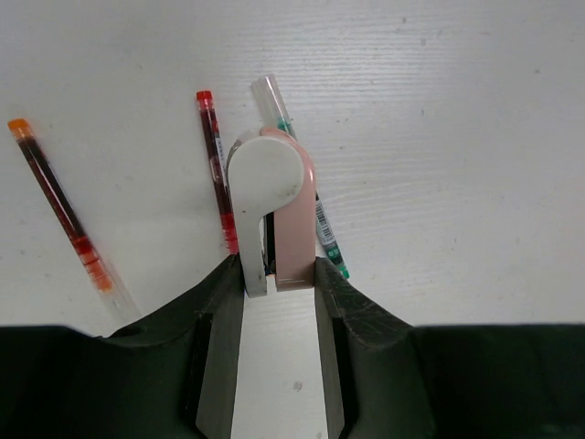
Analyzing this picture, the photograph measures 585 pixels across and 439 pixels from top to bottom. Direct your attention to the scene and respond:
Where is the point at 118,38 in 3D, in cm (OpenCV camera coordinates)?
(-10.4, -10.9, 20.8)

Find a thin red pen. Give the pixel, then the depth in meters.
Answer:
(216, 165), 0.222 meters

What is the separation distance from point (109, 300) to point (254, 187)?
167 millimetres

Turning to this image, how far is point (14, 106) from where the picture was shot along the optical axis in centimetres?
20.7

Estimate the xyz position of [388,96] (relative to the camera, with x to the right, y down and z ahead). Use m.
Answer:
(0.061, -0.084, 0.233)

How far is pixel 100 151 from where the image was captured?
8.53 inches

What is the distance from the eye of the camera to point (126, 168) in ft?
0.723

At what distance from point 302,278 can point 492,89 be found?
0.200 metres

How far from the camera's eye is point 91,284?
230 millimetres

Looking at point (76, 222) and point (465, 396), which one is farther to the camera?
point (76, 222)

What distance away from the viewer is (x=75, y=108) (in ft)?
0.692

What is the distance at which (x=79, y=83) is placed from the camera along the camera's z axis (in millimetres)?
209

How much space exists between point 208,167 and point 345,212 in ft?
0.309

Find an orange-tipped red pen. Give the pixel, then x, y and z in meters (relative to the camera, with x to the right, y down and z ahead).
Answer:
[64,214], at (-0.141, -0.006, 0.216)

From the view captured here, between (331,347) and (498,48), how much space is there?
0.794ft

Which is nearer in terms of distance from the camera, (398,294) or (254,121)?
(254,121)

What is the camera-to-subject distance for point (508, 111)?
0.804 feet

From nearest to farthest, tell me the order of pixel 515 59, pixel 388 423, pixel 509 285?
pixel 388 423, pixel 515 59, pixel 509 285

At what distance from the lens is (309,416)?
0.871 ft

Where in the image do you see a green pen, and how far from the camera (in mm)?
[324,240], 236 mm
